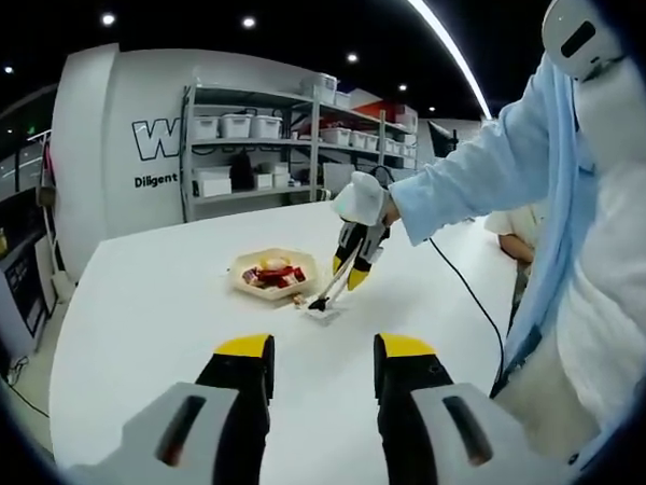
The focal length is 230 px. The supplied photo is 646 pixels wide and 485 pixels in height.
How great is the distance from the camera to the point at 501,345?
28.8cm

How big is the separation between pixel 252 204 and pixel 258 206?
10.2cm

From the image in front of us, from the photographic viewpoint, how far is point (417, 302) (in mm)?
442

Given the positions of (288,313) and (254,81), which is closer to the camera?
(288,313)

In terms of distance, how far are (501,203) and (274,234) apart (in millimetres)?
728

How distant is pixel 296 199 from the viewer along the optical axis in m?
3.116

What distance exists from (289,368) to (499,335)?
1.255ft

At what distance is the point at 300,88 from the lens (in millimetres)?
2617

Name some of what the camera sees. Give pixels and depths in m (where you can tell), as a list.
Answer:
- black cable (466,285)
- tray (247,287): 0.437 m

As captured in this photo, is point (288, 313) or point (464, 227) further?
point (464, 227)

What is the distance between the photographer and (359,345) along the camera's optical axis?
13.15 inches

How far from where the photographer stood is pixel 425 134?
465.6 centimetres

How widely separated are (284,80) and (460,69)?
103.07 inches

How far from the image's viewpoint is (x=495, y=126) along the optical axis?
0.909ft

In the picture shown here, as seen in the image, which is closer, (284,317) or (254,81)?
(284,317)

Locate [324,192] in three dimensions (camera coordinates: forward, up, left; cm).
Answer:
(258.7, 57.7, -1.8)

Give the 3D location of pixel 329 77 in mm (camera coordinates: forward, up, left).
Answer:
(2475, 2217, -91)

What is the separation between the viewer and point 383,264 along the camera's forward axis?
617 mm
